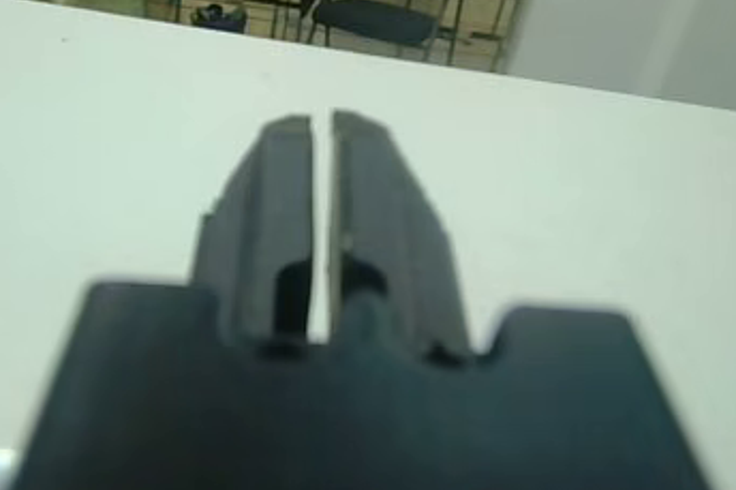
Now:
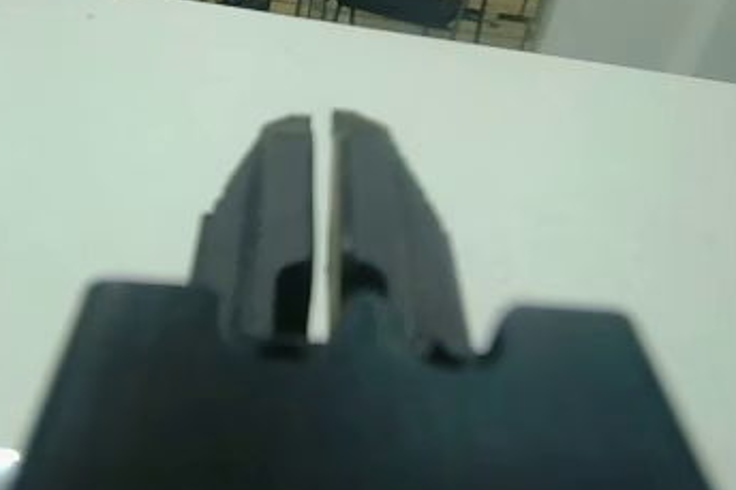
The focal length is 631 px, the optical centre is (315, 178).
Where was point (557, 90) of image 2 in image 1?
[531, 111]
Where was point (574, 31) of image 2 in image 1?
[544, 49]
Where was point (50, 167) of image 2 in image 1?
[26, 193]
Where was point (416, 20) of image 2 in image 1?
[390, 38]
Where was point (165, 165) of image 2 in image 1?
[145, 190]
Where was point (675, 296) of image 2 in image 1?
[651, 317]
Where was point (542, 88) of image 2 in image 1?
[517, 109]
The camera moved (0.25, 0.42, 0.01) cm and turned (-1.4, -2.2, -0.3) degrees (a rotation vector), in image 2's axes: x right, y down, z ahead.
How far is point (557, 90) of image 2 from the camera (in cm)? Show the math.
Same point in image 1: (531, 111)
Lens distortion: small
Without the rotation = (531, 111) rotated by (1.4, 2.2, 0.3) degrees = (560, 96)
Disparity in y = 96 - 90 = 6 px, too small to triangulate
Depth by eye ~ 50.6 cm
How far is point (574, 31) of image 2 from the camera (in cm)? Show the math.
Same point in image 1: (544, 49)
Lens distortion: small
Without the rotation = (544, 49) rotated by (1.4, 2.2, 0.3) degrees = (574, 32)
Disparity in y = 32 - 31 = 1 px, too small to triangulate
Depth by eye ~ 267.3 cm
